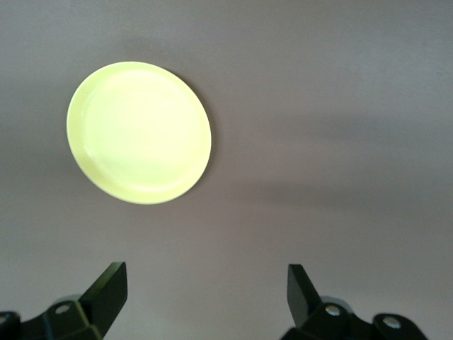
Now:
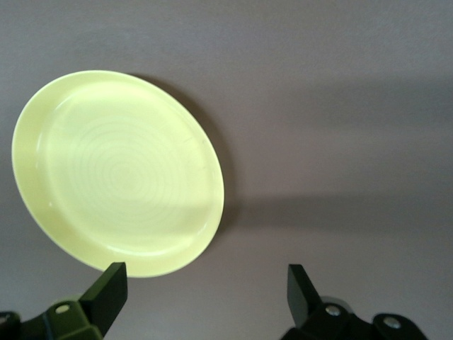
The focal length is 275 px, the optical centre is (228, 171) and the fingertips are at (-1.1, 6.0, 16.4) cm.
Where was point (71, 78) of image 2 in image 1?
[124, 64]
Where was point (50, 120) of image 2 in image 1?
[99, 88]
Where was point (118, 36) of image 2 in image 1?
[157, 43]
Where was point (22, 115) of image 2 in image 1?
[82, 83]
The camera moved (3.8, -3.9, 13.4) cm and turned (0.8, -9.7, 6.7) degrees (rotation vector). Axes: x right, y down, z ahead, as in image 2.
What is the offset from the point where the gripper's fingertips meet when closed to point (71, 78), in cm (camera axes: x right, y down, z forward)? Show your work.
Match in image 1: (124, 64)
Lens distortion: small
With the camera's turn undone = (124, 64) rotated by (-0.8, 9.7, -6.7) degrees = (164, 83)
Shift in x = 164 − 71 = 93 px
Pixels from centre = 164 − 228 = -64 px
Depth = (focal length × move right − pixels from centre × move ahead) ÷ shift = (275 × 3.8 − (-64) × 13.4) ÷ 93 = (1045 − (-857.6)) ÷ 93 = 1902.6 ÷ 93 = 20.5 cm
Right of the camera ≈ -11.9 cm
Down from the camera ≈ -6.9 cm
Offset = (right, down, depth) − fingertips = (-11.9, -6.9, 20.5) − (-1.1, 6.0, 16.4) = (-10.8, -12.9, 4.1) cm
Would closing now pinch that exact spot? no
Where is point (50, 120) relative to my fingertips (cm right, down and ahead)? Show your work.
Match in image 1: (99, 88)
Lens distortion: small
With the camera's turn undone = (99, 88) rotated by (-0.8, 9.7, -6.7) degrees = (145, 109)
Shift in x = 145 − 50 = 95 px
Pixels from centre = 145 − 228 = -83 px
Depth = (focal length × move right − pixels from centre × move ahead) ÷ shift = (275 × 3.8 − (-83) × 13.4) ÷ 95 = (1045 − (-1112.2)) ÷ 95 = 2157.2 ÷ 95 = 22.7 cm
Right of the camera ≈ -14.9 cm
Down from the camera ≈ -4.2 cm
Offset = (right, down, depth) − fingertips = (-14.9, -4.2, 22.7) − (-1.1, 6.0, 16.4) = (-13.8, -10.2, 6.3) cm
Would closing now pinch that exact spot? no
